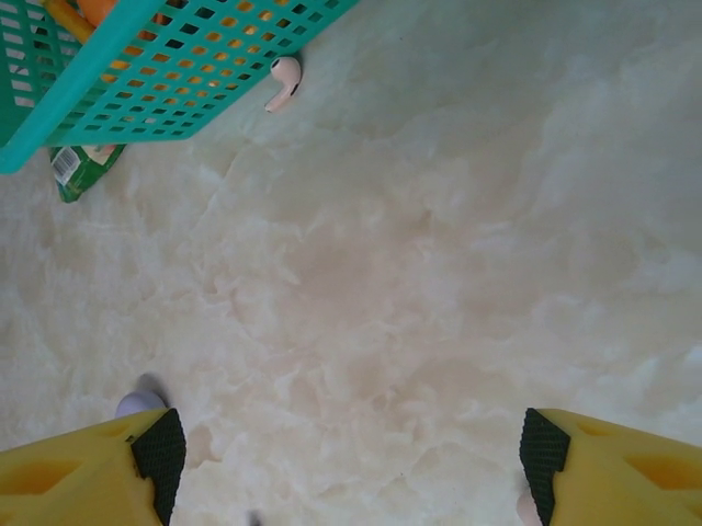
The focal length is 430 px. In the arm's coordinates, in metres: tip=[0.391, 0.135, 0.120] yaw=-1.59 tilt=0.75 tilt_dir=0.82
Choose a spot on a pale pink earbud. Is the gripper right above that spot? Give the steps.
Pale pink earbud: pixel (285, 79)
Spot straight below the gripper: (498, 354)
Error right in the picture ≈ -0.111 m
Error up in the picture ≈ 0.144 m
Picture right, in the arm's axes = (cos(yaw), sin(yaw)) = (cos(-1.59), sin(-1.59)) = (-0.019, -1.000)
Picture up, in the arm's axes = (-sin(yaw), cos(yaw)) = (1.000, -0.019)
Move = error right × picture right + error up × picture up = -0.111 × (-0.019, -1.000) + 0.144 × (1.000, -0.019) = (0.146, 0.108) m
New position = tip + move = (0.391, 0.135) + (0.146, 0.108) = (0.537, 0.243) m
Distance to move = √(0.146² + 0.108²) = 0.182 m
Lined up (within 0.02 m)? 0.182 ≥ 0.02, so no
